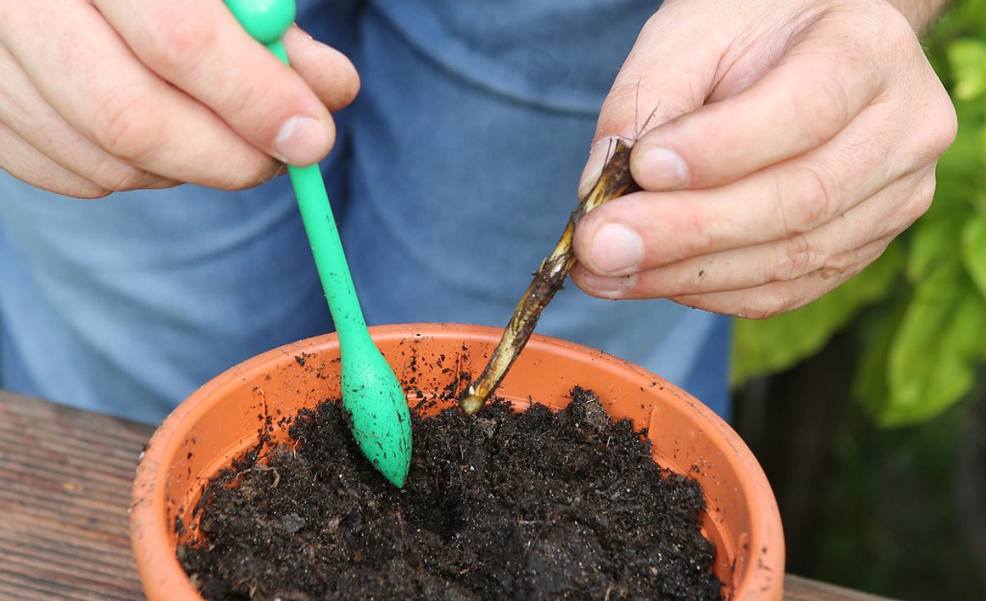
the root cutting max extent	9.6 cm
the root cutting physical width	0.9 cm
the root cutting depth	41.7 cm
